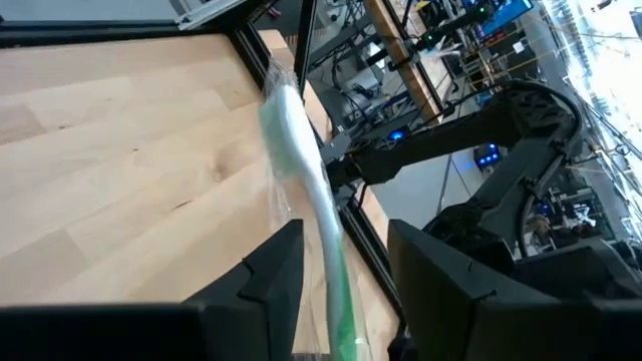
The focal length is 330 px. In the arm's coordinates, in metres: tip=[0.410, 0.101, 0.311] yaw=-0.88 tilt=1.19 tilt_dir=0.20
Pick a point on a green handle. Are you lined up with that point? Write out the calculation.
Green handle: at (339, 291)
Spot straight below the gripper: (54, 335)
Gap right in the image ≈ 0.005 m
Gap up in the image ≈ -0.016 m (measured parallel to the ground, though from here the point appears above the landing spot)
Image right, in the arm's axes = (cos(yaw), sin(yaw)) = (cos(-0.88), sin(-0.88)) = (0.637, -0.771)
Image up, in the arm's axes = (-sin(yaw), cos(yaw)) = (0.771, 0.637)
Move = gap right × image right + gap up × image up = 0.005 × (0.637, -0.771) + (-0.016) × (0.771, 0.637) = (-0.009, -0.014) m
Target = tip + move = (0.410, 0.101) + (-0.009, -0.014) = (0.401, 0.087) m
Distance to move = √((-0.009)² + (-0.014)²) = 0.017 m
Lined up (within 0.02 m)? 0.017 < 0.02, so yes
